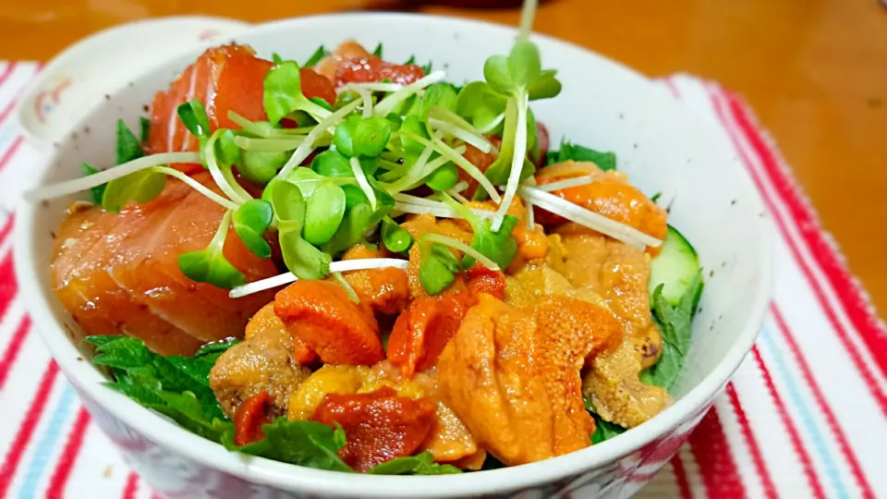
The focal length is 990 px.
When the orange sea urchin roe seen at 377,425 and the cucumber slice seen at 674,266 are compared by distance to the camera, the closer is the orange sea urchin roe.
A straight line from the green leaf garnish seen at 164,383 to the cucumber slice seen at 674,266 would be 4.4 inches long.
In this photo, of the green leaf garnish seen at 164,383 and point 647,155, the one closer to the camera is the green leaf garnish seen at 164,383.
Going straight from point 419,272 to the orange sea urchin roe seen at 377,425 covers 1.4 inches.
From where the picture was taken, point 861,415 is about 9.3 inches away.
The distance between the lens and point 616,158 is 10.0 inches.
